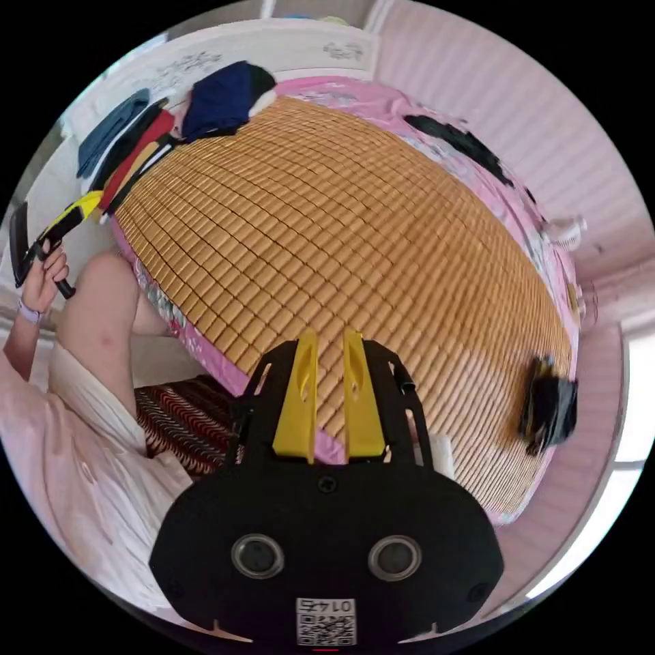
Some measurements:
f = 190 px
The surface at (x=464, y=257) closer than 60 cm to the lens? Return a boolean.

true

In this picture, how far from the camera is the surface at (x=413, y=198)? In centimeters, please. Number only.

37.5

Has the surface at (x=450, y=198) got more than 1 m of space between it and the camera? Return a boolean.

false

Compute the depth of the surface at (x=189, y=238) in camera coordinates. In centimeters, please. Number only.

21.5

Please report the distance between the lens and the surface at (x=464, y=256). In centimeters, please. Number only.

36.6

